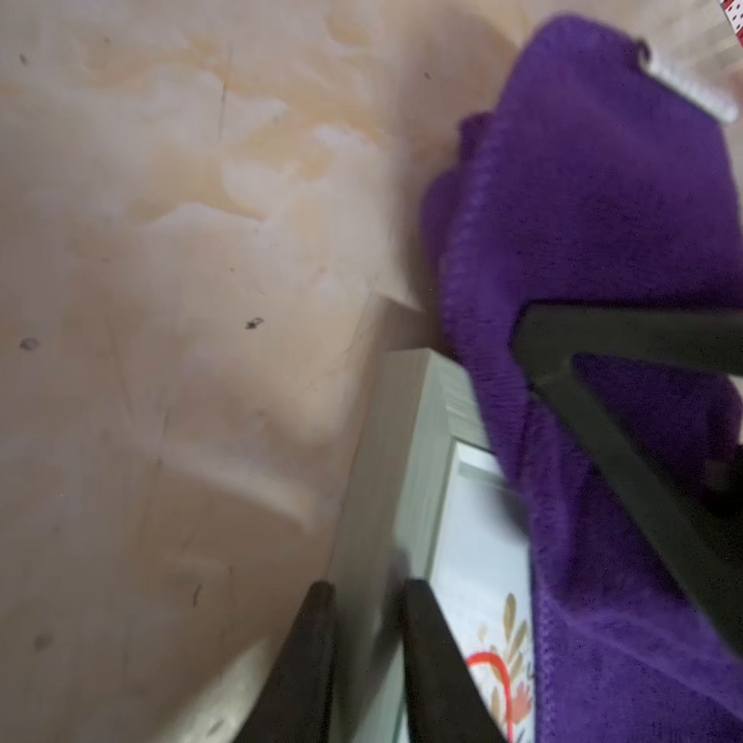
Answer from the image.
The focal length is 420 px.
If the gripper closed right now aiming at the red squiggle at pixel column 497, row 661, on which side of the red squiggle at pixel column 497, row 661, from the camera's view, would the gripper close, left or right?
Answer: Left
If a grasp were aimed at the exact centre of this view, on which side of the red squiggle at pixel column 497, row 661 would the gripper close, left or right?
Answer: Left
